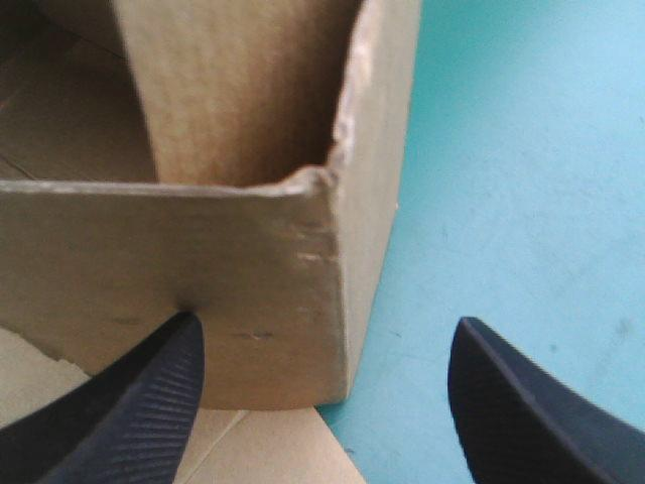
Okay, pixel (339, 447) versus pixel (550, 268): which one's closer to the camera? Pixel (339, 447).
is pixel (136, 362) more distant from the lens than pixel (290, 389)
True or false? False.
How far do you reckon pixel (136, 362) is from pixel (290, 389)? [cm] 10.6 centimetres.
What's the depth to pixel (174, 270)? [cm] 10.6 centimetres.
From where this photo was taken, how far away is pixel (101, 165)? [cm] 29.3 centimetres.
Can you tell how far pixel (416, 316) is from the camera? [cm] 24.7 centimetres.
Pixel (174, 270) is how far from pixel (550, 268)? [cm] 21.7 centimetres.
